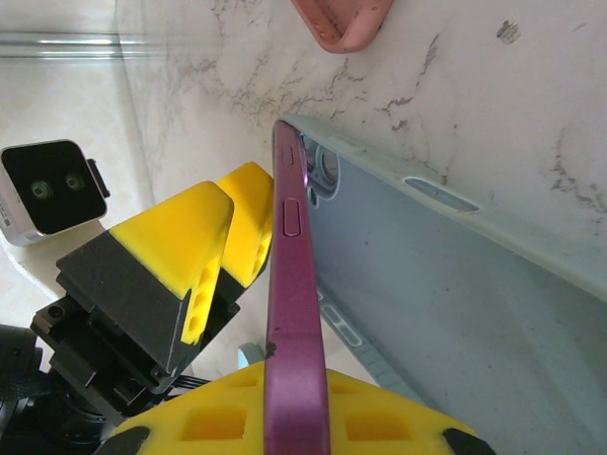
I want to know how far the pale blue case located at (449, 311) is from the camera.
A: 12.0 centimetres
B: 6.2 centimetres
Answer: A: 12.0 centimetres
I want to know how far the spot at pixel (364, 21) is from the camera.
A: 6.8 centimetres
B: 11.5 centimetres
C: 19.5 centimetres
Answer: B: 11.5 centimetres
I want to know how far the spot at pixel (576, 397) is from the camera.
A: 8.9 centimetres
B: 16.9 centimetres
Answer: A: 8.9 centimetres
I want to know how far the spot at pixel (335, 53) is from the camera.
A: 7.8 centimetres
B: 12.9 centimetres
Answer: B: 12.9 centimetres
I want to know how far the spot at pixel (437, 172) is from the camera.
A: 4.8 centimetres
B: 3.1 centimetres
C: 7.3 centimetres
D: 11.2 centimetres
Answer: D: 11.2 centimetres
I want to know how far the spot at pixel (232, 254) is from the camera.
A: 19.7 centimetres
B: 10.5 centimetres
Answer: A: 19.7 centimetres
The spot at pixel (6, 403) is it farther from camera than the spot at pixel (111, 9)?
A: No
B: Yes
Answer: A: No
